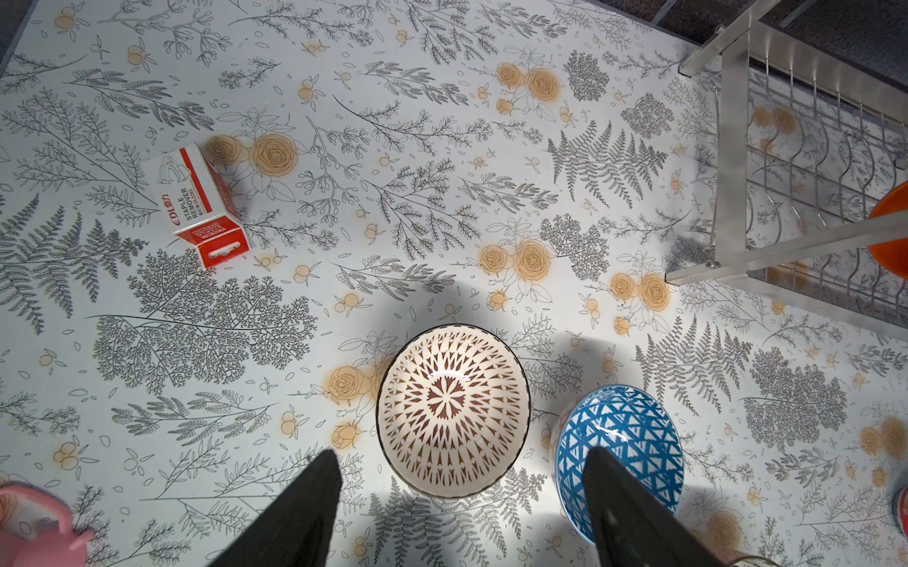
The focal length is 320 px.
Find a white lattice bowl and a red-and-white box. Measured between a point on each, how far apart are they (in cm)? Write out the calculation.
White lattice bowl: pixel (452, 410), depth ~ 27.5 cm
Red-and-white box: pixel (194, 192), depth ~ 24.3 cm
Gap in the image plane ~ 25.9 cm
Depth gap = 27.5 - 24.3 = 3.2 cm
Distance = sqrt(gap in the image plane**2 + depth gap**2) = sqrt(25.9**2 + 3.2**2) = 26.1 cm
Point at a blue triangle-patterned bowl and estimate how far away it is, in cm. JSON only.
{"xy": [619, 420], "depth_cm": 30.2}
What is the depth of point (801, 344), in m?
0.386
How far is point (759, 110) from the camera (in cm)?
43.3
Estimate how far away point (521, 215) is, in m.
0.334
